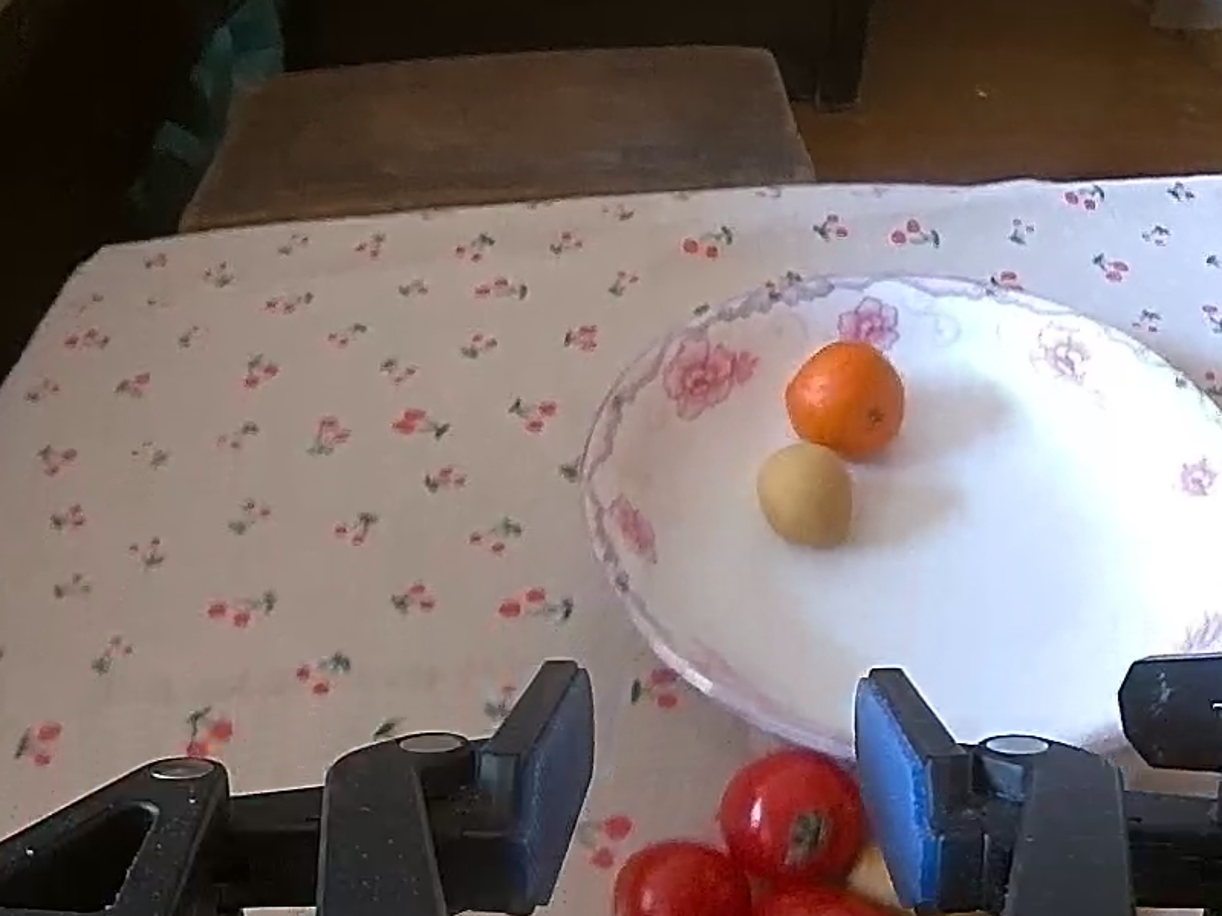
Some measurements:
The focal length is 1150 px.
Input: If a sonar at the camera pinged, whose echo would come back last, the small tan fruit at pixel (803, 494) or the wooden stool at pixel (494, 132)?
Output: the wooden stool
Input: Which direction of camera yaw, right or left, would bring the white floral plate at pixel (1045, 591) closer to the middle of the image?
Output: right
Input: The white floral plate at pixel (1045, 591) sits toward which compass direction, west or east, if this photo was taken with the camera level and looking north?
Output: east
Input: In the camera view, does sliding the wooden stool at pixel (494, 132) toward the small tan fruit at pixel (803, 494) mean moving it right or left?
Output: right
